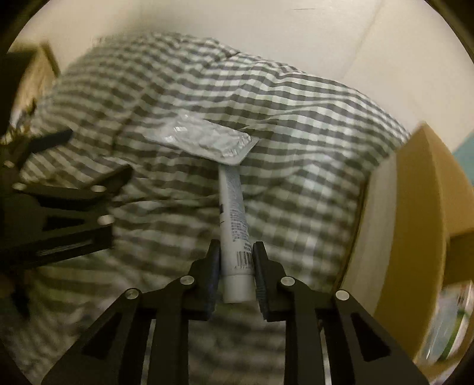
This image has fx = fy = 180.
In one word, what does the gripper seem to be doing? Grasping
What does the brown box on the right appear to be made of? Cardboard
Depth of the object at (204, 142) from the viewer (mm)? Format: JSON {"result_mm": 148}
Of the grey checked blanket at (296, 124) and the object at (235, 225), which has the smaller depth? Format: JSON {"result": "object at (235, 225)"}
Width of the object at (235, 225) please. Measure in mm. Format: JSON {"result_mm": 17}
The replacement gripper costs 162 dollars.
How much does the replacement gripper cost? 162 dollars
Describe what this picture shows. Black gripper fingers are around a slim object with a pale, flat end, above a rumpled checked cloth with other items at the sides.
